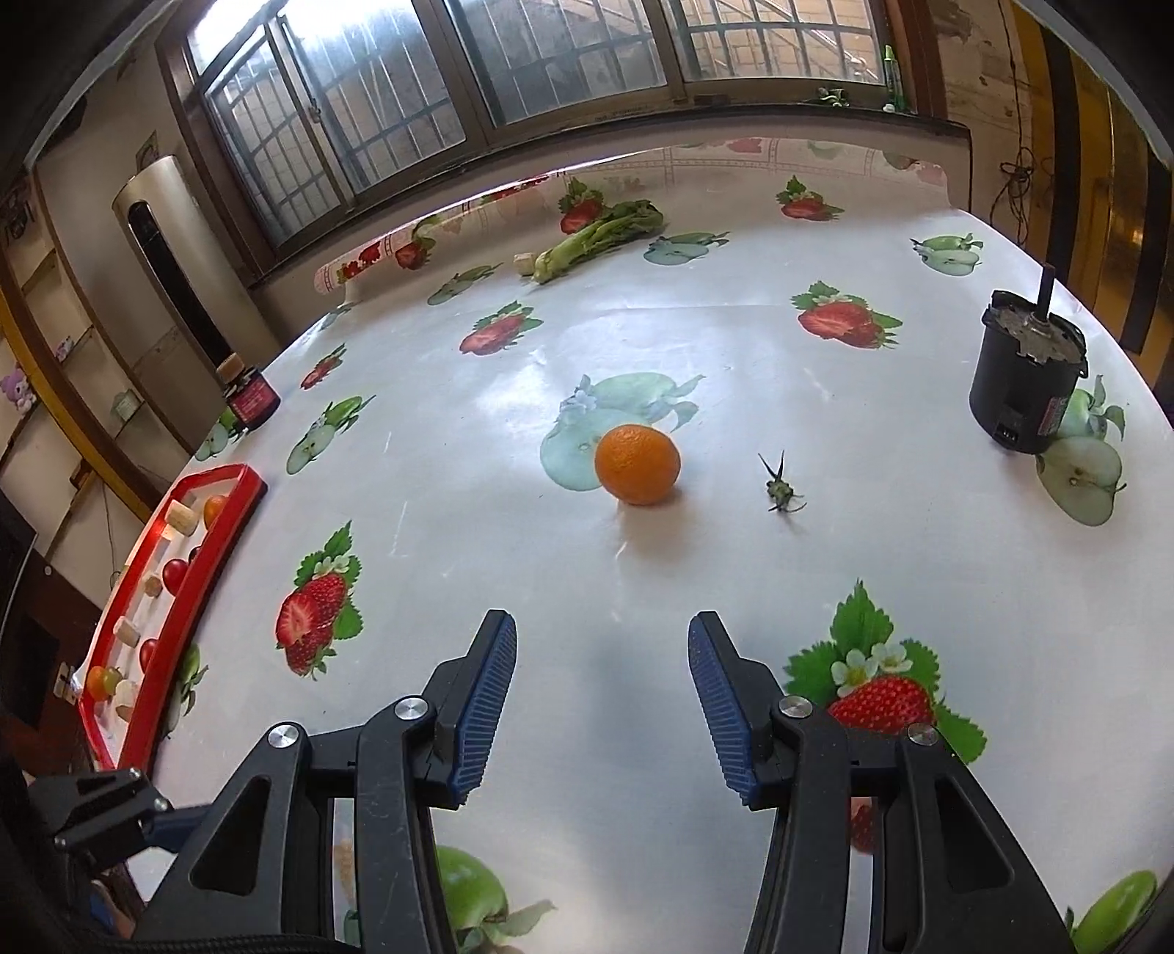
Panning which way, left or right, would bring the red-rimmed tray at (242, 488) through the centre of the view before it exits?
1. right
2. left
2
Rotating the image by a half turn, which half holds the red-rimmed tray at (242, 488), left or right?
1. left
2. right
2
